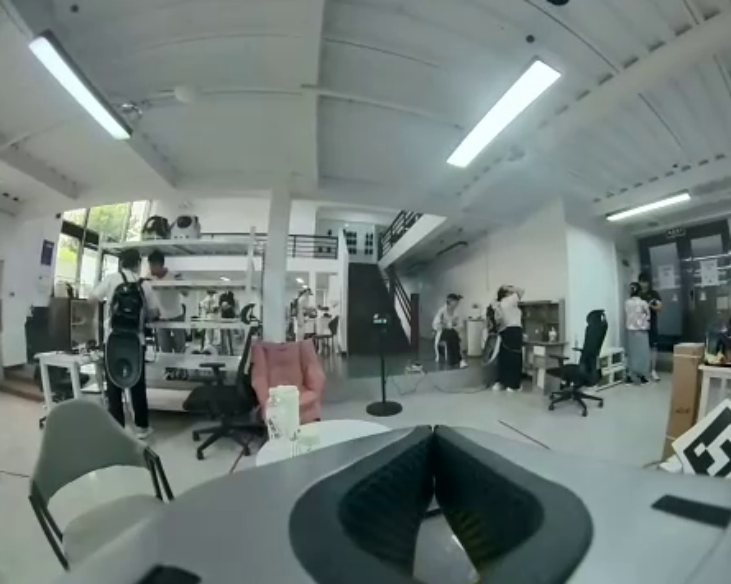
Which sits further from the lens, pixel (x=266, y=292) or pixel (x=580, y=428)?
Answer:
Pixel (x=266, y=292).
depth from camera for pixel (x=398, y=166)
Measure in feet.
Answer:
It's about 9.2 ft away.
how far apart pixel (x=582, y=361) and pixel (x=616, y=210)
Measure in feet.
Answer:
That's roughly 7.6 ft.
